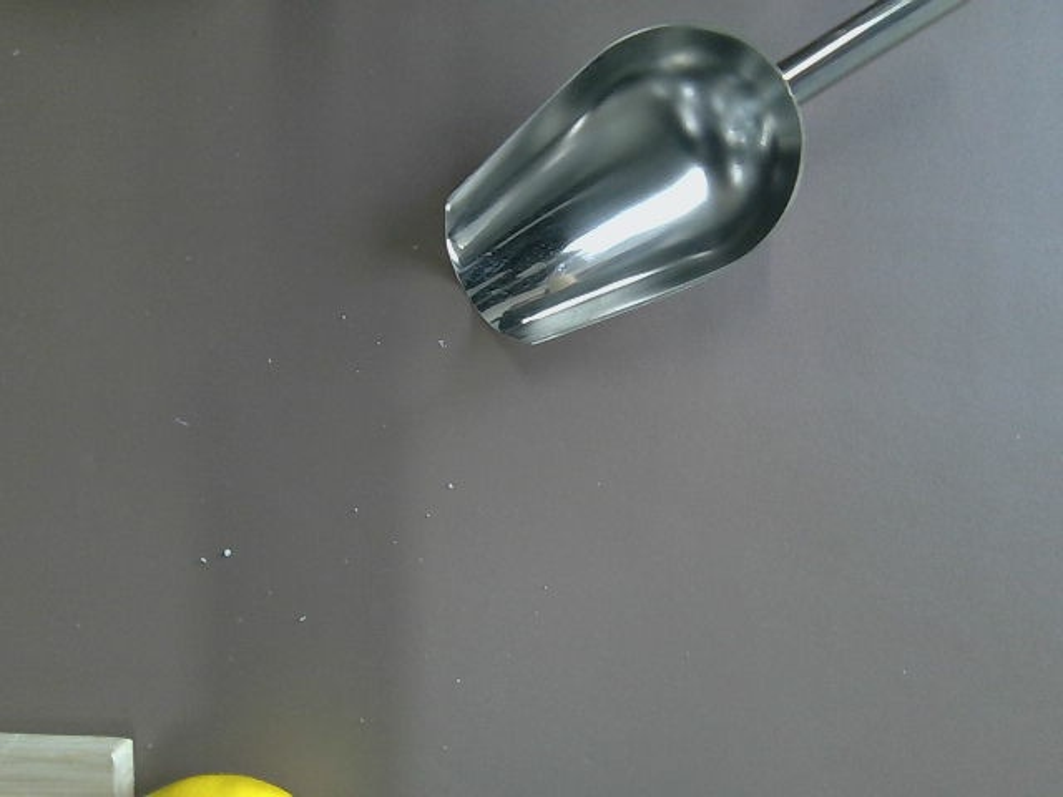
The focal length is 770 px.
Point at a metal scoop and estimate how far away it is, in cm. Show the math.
Pixel: (655, 170)
Opposite edges: (615, 43), (778, 218)
Size in pixels = √((778 - 615)² + (218 - 43)²) = 239 px
Real size ≈ 9.4 cm
Distance = focal length × real size / size in pixels = 770 × 9.4 / 239 = 30.3 cm
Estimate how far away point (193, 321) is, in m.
0.33
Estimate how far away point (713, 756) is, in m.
0.34
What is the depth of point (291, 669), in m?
0.34
